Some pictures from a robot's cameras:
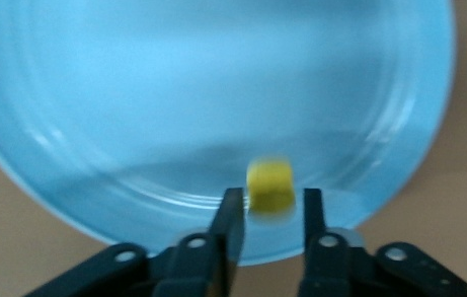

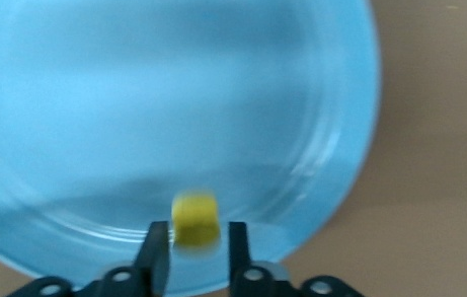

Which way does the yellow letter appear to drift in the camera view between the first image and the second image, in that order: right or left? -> left
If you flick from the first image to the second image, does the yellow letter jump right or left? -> left
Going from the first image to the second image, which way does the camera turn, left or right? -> right
